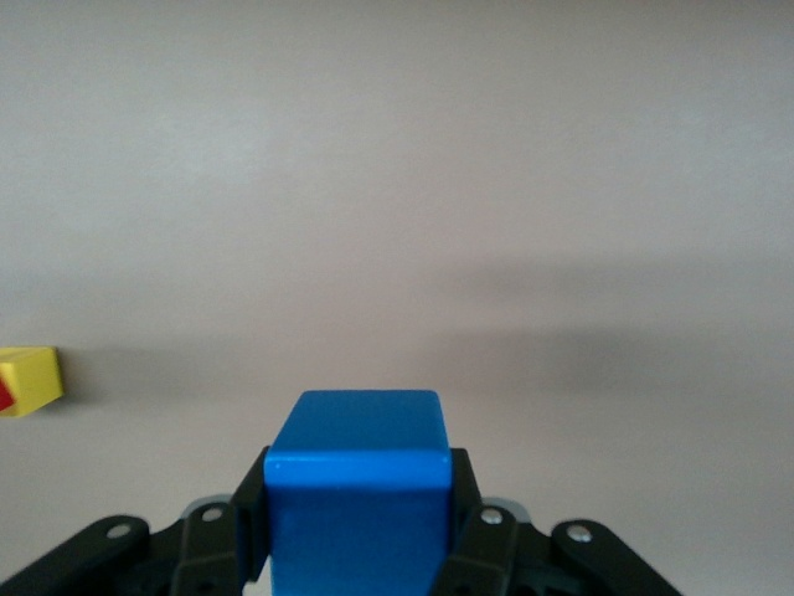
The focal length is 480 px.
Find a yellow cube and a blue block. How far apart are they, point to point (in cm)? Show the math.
Yellow cube: pixel (31, 379), depth: about 41.6 cm
Blue block: pixel (356, 491), depth: about 12.7 cm
Offset in the image plane: about 31.2 cm
Depth offset = 41.6 - 12.7 = 28.9 cm
Total distance = sqrt(offset in the image plane^2 + depth offset^2) = sqrt(31.2^2 + 28.9^2) = 42.5 cm
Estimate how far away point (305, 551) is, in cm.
12.9
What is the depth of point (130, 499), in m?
0.472
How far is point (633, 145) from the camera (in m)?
0.390
